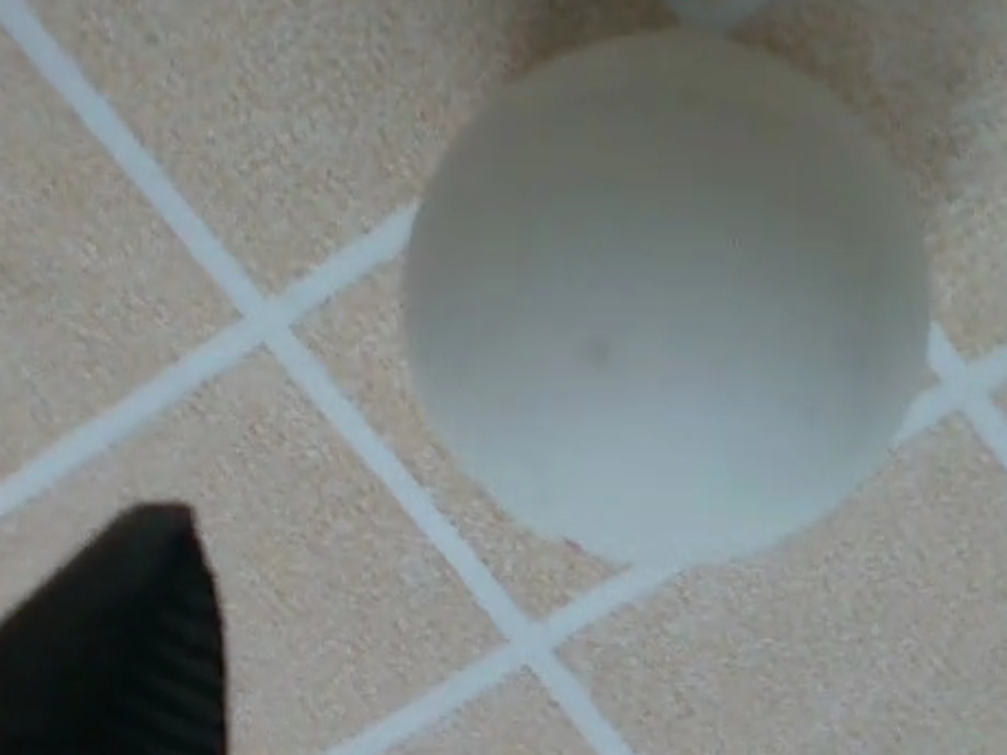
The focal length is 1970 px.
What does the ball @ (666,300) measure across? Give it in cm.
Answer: 3.7 centimeters
